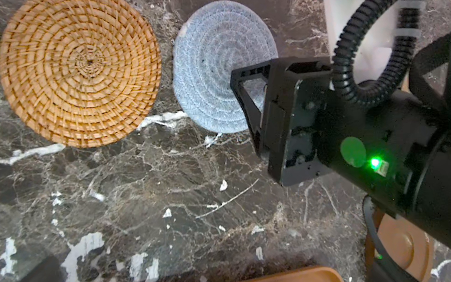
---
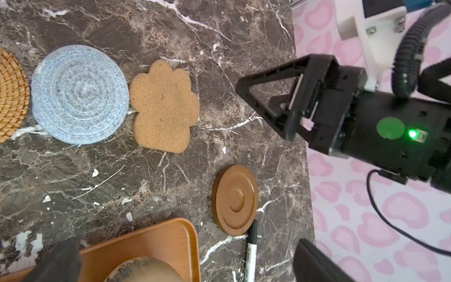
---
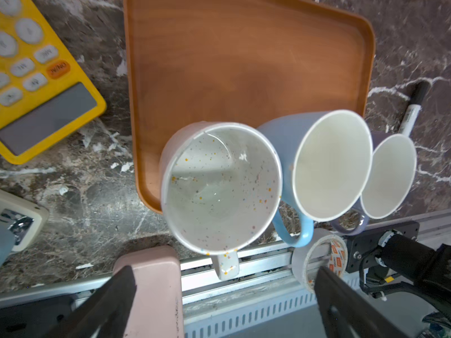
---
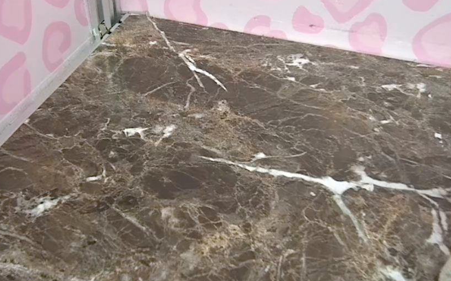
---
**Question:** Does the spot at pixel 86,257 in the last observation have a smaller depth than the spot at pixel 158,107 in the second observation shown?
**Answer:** Yes.

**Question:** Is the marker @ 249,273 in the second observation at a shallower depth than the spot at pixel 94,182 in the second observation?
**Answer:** No.

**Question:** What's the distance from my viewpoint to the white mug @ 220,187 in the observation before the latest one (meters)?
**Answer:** 0.211 m.

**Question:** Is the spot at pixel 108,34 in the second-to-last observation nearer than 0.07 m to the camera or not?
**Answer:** No.

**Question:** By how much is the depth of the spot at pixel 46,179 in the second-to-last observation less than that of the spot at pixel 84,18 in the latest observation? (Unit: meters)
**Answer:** 0.299 m.

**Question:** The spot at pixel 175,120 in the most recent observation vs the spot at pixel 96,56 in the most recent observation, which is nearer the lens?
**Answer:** The spot at pixel 175,120 in the most recent observation.

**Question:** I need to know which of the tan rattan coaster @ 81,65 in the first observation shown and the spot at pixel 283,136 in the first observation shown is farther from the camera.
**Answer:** The tan rattan coaster @ 81,65 in the first observation shown.

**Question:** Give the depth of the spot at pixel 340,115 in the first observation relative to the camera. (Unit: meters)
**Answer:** 0.178 m.

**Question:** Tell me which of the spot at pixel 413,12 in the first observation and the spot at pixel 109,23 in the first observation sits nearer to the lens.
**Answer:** The spot at pixel 413,12 in the first observation.

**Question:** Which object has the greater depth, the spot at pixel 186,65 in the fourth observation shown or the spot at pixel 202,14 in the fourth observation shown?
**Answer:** The spot at pixel 202,14 in the fourth observation shown.

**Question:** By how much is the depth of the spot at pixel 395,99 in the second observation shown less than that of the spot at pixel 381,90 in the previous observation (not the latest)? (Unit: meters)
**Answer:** 0.107 m.

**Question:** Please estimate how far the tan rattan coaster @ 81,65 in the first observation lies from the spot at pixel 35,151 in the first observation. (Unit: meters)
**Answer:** 0.060 m.

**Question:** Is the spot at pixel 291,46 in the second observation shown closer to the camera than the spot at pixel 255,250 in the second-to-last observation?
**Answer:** No.

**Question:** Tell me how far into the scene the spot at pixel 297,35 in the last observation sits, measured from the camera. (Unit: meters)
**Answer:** 0.455 m.

